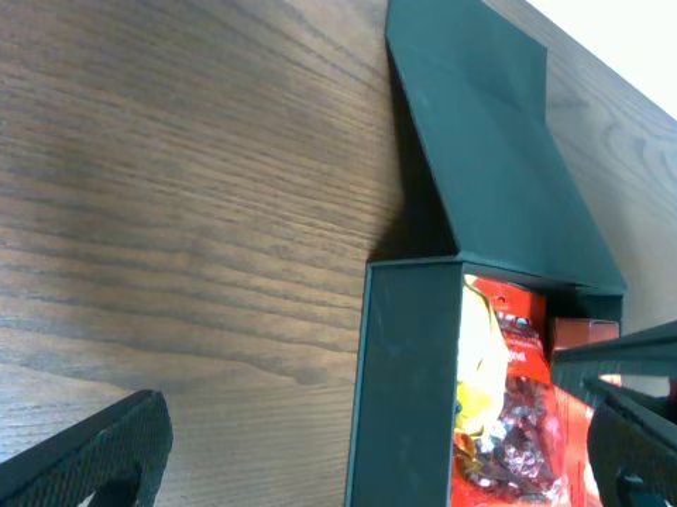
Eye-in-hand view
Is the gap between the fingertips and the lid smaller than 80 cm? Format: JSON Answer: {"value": true}
